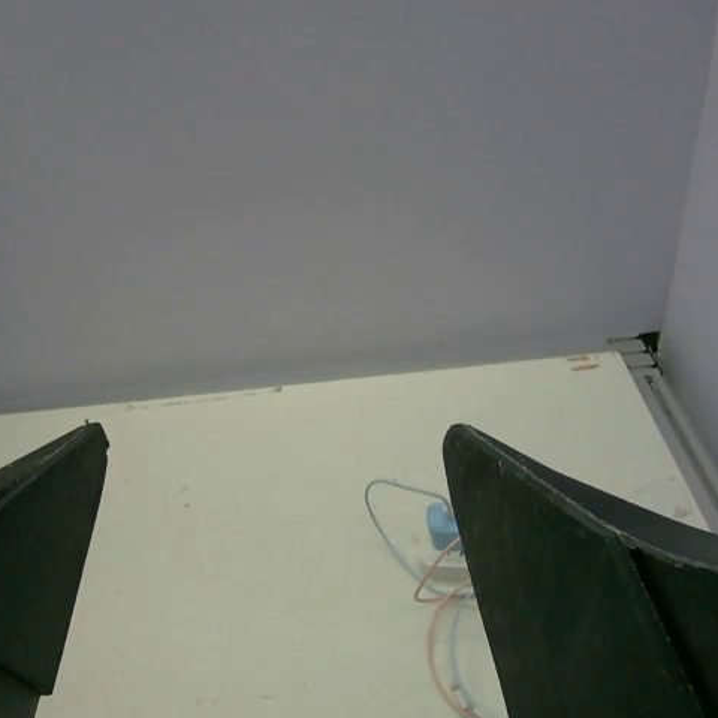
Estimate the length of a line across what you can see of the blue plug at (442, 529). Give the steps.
True size: about 3.9 cm
Opposite edges: (436, 501), (446, 545)
Apparent size = sqrt((446 - 436)^2 + (545 - 501)^2) = 45 px
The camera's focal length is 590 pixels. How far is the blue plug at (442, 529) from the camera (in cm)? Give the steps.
Distance = focal length * true size / apparent size = 590 * 3.9 / 45 = 51.1 cm
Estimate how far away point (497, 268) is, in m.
0.718
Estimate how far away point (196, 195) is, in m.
0.708
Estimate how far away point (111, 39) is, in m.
0.608
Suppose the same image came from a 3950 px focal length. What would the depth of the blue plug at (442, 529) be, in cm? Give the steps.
Distance = focal length * true size / apparent size = 3950 * 3.9 / 45 = 342.3 cm
